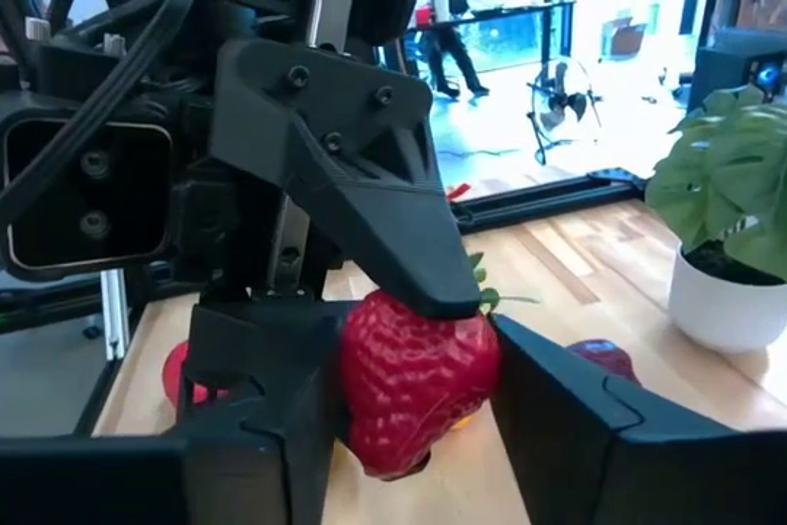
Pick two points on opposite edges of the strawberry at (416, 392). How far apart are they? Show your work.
True size ≈ 2.6 cm
Endpoints: (342, 375), (478, 407)
Apparent size = √((478 - 342)² + (407 - 375)²) = 140 px
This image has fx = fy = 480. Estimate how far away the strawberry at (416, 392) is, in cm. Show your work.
Depth = focal length × true size / apparent size = 480 × 2.6 / 140 = 8.9 cm
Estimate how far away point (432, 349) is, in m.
0.084
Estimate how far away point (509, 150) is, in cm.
321.1
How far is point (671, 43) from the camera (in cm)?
395.0
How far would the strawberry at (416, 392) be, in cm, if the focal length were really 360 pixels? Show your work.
Depth = focal length × true size / apparent size = 360 × 2.6 / 140 = 6.7 cm
